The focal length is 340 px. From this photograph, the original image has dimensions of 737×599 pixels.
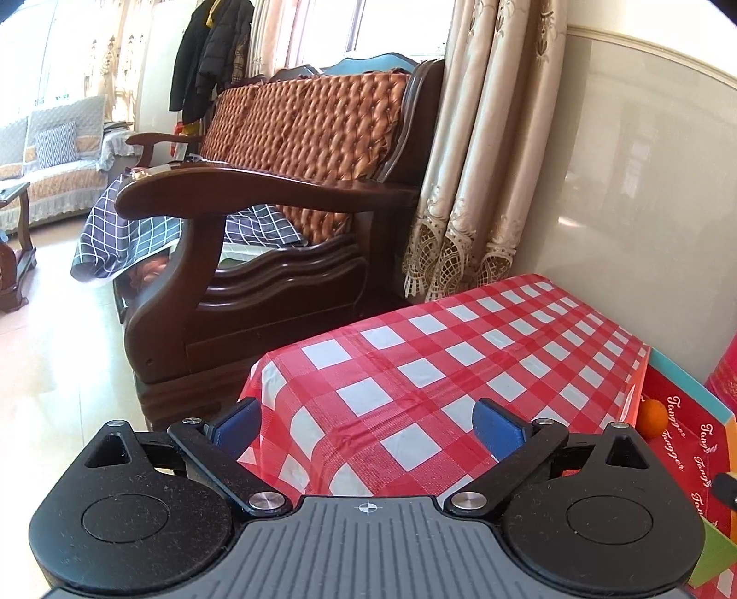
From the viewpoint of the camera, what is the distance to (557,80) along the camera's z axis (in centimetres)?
44.1

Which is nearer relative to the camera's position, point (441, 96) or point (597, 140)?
point (597, 140)

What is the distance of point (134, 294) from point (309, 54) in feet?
4.241

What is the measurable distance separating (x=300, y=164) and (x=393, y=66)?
0.372 meters

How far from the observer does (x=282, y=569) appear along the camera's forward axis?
43 millimetres

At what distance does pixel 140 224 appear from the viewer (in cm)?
67.6

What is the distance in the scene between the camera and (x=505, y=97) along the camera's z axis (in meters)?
0.467

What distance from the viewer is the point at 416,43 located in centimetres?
80.3

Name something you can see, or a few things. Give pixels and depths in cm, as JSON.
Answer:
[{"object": "wooden sofa", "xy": [286, 221], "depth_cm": 84.5}]

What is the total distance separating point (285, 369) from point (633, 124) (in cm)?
68.0

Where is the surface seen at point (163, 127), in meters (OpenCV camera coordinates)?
(-1.527, -1.432, 1.952)

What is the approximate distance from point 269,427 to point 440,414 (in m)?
0.139

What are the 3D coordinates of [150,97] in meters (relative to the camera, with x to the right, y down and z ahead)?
(-1.688, -1.722, 1.857)

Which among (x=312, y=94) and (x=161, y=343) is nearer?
(x=161, y=343)

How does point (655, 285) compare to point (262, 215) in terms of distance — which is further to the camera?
point (262, 215)

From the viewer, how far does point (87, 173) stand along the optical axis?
57.68 inches

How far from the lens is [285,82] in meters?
1.019

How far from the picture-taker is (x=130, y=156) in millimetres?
1516
